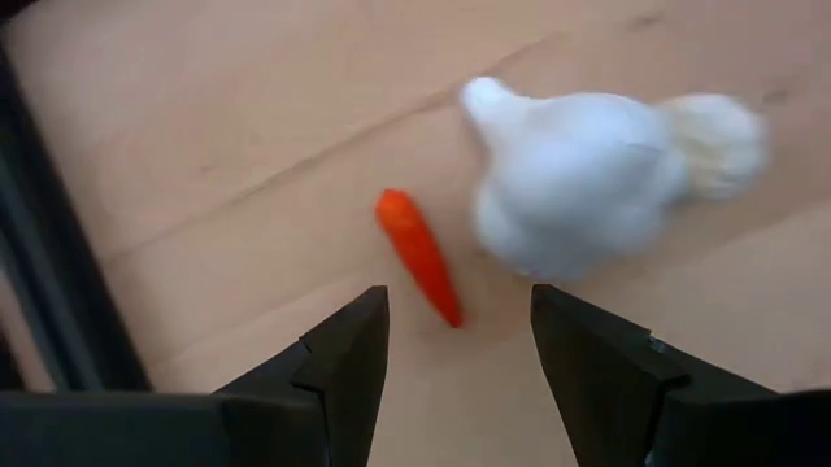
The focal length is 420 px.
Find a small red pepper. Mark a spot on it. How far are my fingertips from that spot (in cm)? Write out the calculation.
Where the fingertips would meet: at (457, 311), depth ≈ 11.0 cm
Small red pepper: at (418, 254), depth ≈ 14.7 cm
Forward = object depth - fingertip depth = 14.7 - 11.0 = 3.7 cm
Right of the fingertips ≈ -1.0 cm
Down from the fingertips ≈ -1.3 cm
Total distance = √(forward² + right² + down²) = √(3.7² + (-1.0)² + (-1.3)²) = 4.0 cm
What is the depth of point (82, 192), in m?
0.170
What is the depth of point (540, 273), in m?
0.120
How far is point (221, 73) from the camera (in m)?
0.162
